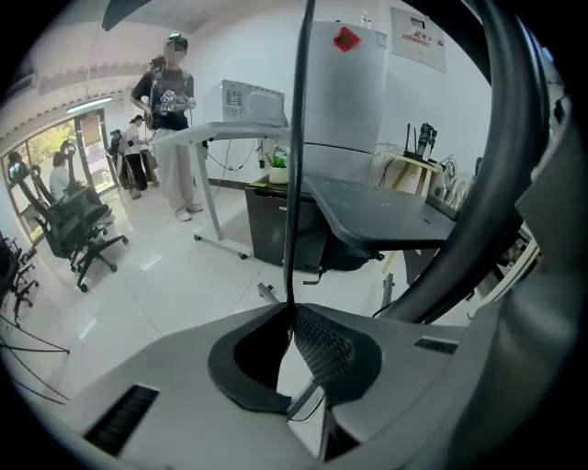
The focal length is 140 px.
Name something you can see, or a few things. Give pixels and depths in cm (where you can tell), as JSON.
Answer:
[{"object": "small white pot", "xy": [278, 173], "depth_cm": 62.8}, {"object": "dark desk", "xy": [367, 207], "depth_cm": 15.3}, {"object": "thin black cable", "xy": [295, 183]}, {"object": "light wooden round table", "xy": [414, 167]}]

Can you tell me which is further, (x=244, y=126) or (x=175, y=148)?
(x=175, y=148)

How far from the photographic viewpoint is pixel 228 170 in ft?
5.910

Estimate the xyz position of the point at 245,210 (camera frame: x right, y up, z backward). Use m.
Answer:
(-0.485, 0.232, -1.429)

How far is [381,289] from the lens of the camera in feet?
2.424

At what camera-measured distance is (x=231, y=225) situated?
120.4 cm

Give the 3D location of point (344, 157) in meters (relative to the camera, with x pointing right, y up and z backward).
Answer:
(0.338, 0.471, -0.771)

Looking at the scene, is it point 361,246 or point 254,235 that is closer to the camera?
point 361,246

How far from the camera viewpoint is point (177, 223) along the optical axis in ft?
3.793

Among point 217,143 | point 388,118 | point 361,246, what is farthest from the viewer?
point 217,143

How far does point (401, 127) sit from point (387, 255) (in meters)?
1.079

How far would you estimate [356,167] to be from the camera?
0.791 metres

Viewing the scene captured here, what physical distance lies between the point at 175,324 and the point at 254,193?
2.513 feet

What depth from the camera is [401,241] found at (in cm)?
9.5

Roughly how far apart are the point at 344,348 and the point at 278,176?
0.675 meters

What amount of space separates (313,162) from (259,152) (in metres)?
1.031

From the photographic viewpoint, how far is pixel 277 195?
60.6cm

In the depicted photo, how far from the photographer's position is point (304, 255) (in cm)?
74.8
